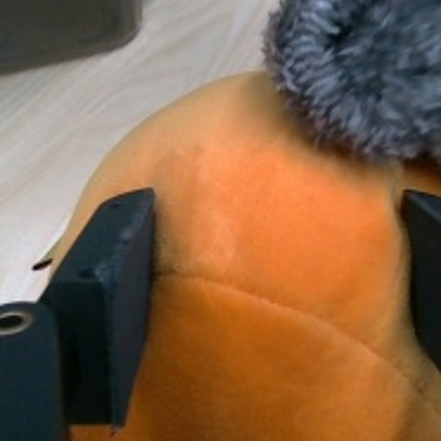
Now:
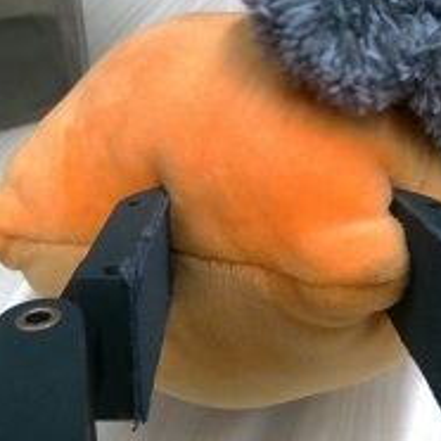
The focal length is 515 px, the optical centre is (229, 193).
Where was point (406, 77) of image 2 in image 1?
moved
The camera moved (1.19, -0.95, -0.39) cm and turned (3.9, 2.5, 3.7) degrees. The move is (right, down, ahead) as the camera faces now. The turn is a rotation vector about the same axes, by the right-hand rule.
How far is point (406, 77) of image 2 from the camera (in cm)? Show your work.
Same point in image 1: it moved, so can't triangulate
Estimated depth ≈ 9.0 cm
